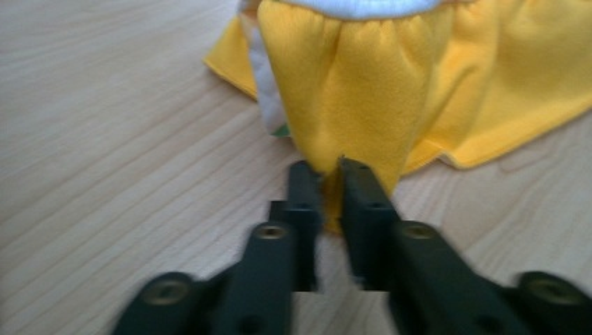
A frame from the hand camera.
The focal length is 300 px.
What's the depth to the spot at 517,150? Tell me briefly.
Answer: Around 14.6cm.
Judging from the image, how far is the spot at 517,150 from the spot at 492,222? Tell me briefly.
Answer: approx 4.3cm
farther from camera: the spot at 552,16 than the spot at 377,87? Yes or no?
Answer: Yes
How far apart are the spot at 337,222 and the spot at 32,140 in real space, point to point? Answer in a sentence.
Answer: My estimate is 14.9cm.
